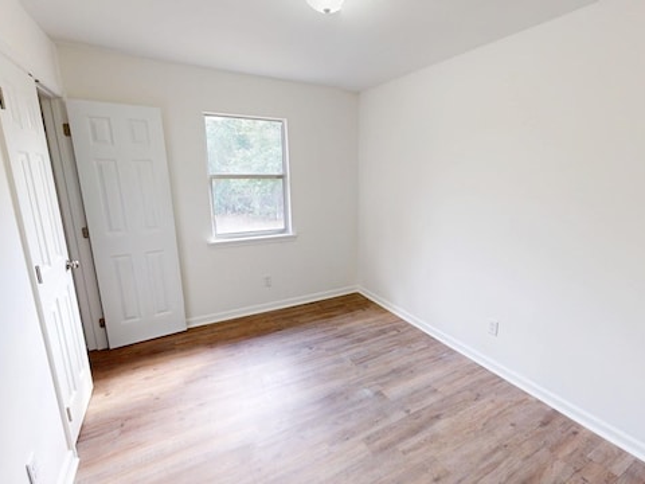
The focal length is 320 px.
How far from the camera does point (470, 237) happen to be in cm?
257

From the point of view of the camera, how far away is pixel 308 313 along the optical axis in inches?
143

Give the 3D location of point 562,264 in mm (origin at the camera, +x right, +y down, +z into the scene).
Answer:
(1541, 142, 1954)

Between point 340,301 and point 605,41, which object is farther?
point 340,301

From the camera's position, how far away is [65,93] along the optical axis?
105 inches

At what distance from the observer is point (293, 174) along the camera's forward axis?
360 centimetres

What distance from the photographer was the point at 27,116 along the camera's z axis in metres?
1.91

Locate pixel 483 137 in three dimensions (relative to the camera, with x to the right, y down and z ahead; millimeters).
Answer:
(1232, -794, 2374)

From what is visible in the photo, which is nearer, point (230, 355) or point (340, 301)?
point (230, 355)

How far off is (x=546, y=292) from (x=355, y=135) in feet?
8.69

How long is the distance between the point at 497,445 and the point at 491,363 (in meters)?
0.80

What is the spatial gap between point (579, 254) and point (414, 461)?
5.10 feet

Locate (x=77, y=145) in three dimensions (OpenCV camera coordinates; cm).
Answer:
(-188, -74, 266)

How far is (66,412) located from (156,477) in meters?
0.61

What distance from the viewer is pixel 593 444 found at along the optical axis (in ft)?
5.76

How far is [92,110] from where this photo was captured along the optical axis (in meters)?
2.67

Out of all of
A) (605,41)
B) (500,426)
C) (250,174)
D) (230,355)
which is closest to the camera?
(605,41)

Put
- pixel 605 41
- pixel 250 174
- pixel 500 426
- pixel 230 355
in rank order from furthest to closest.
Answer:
pixel 250 174 > pixel 230 355 > pixel 500 426 > pixel 605 41

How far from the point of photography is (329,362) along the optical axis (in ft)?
8.83

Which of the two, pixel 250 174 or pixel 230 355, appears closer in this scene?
pixel 230 355

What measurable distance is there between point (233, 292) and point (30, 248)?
2.00m

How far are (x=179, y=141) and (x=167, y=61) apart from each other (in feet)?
2.18

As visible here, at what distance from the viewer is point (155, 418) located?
2166 mm
